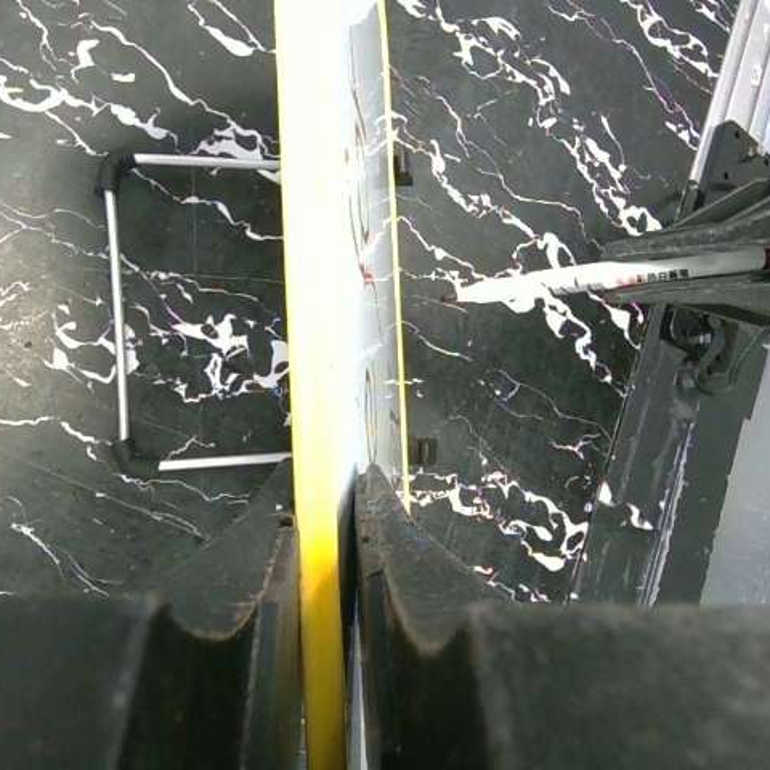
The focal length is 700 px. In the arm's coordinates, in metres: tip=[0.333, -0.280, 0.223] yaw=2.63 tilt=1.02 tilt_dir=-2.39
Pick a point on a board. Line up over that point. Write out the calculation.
Board: pixel (336, 129)
Where the gripper would land: (142, 455)
Gap right in the image ≈ -0.018 m (measured parallel to the ground, though from here the point appears right of the landing spot)
Gap up in the image ≈ 0.056 m
Image right, in the arm's axes = (cos(yaw), sin(yaw)) = (cos(2.63), sin(2.63)) = (-0.872, 0.490)
Image up, in the arm's axes = (-sin(yaw), cos(yaw)) = (-0.490, -0.872)
Move = gap right * image right + gap up * image up = -0.018 * (-0.872, 0.490) + 0.056 * (-0.490, -0.872) = (-0.012, -0.058) m
Goal = tip + move = (0.333, -0.280) + (-0.012, -0.058) = (0.321, -0.338) m
Distance to move = sqrt((-0.012)^2 + (-0.058)^2) = 0.059 m
Lined up to begin with (within 0.02 m)? 0.059 >= 0.02, so no
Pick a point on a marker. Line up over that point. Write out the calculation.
Marker: pixel (595, 276)
Where the gripper would land: (142, 455)
Gap right in the image ≈ 0.131 m
Gap up in the image ≈ 0.068 m
Image right, in the arm's axes = (cos(yaw), sin(yaw)) = (cos(2.63), sin(2.63)) = (-0.872, 0.490)
Image up, in the arm's axes = (-sin(yaw), cos(yaw)) = (-0.490, -0.872)
Move = gap right * image right + gap up * image up = 0.131 * (-0.872, 0.490) + 0.068 * (-0.490, -0.872) = (-0.148, 0.005) m
Goal = tip + move = (0.333, -0.280) + (-0.148, 0.005) = (0.185, -0.275) m
Distance to move = sqrt((-0.148)^2 + 0.005^2) = 0.148 m
Lined up to begin with (within 0.02 m)? 0.148 >= 0.02, so no
